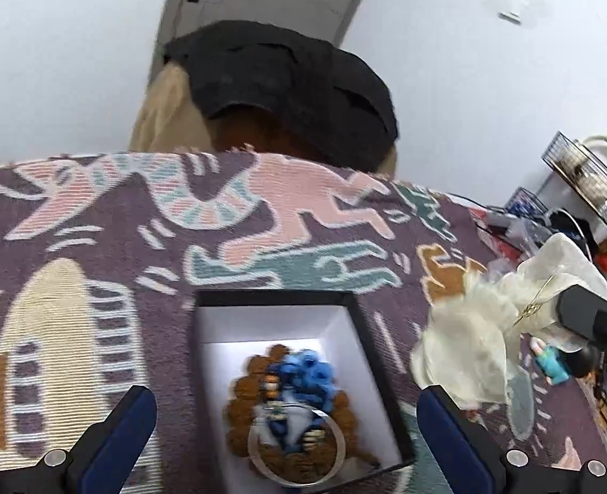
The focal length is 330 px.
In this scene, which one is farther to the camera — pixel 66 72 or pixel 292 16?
pixel 292 16

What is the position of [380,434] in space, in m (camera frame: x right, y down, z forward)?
(0.048, 0.109, 0.167)

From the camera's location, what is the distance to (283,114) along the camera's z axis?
1.816 ft

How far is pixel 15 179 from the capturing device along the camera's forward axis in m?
0.229

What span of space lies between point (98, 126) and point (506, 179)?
5.572ft

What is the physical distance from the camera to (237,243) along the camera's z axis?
298 millimetres

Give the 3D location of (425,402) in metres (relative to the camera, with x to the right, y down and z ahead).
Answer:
(0.043, 0.052, 0.098)

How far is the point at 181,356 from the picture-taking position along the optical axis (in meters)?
0.198

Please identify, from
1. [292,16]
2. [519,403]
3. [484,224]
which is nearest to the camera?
[519,403]

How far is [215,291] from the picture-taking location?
0.585ft

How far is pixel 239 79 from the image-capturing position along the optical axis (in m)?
0.468

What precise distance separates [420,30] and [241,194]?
1.253 metres

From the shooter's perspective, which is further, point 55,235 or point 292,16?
point 292,16

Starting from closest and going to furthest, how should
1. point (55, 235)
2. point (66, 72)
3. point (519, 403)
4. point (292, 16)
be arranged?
point (55, 235) → point (519, 403) → point (66, 72) → point (292, 16)

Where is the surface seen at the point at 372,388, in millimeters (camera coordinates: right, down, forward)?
(43, 84, 182)

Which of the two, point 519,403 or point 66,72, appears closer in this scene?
point 519,403

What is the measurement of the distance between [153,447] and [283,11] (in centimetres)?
168.1

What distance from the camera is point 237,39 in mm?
487

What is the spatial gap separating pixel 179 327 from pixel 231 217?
0.456 feet

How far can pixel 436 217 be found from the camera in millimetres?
505

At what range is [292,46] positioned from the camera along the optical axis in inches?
21.03

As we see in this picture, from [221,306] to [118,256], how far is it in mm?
120
